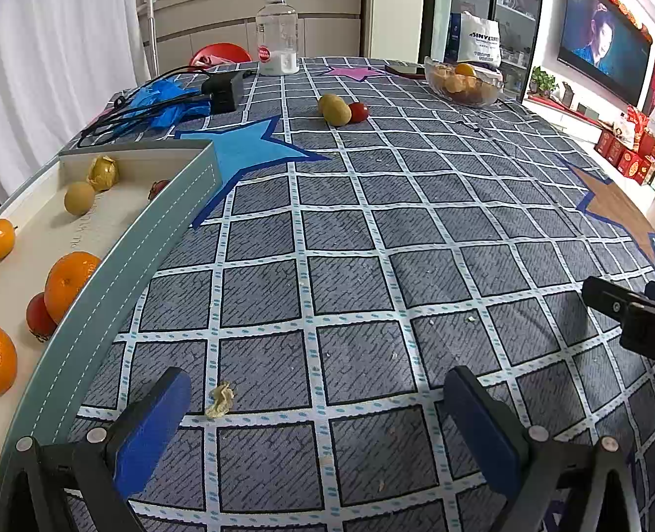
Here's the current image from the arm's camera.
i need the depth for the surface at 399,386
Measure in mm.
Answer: 110 mm.
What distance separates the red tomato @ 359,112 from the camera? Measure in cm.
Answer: 27.0 cm.
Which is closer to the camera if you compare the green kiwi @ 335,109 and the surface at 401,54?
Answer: The green kiwi @ 335,109.
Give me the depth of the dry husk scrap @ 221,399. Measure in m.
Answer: 0.104 m.
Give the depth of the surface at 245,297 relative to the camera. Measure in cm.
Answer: 13.7 cm.
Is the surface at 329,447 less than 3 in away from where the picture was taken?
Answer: Nope.
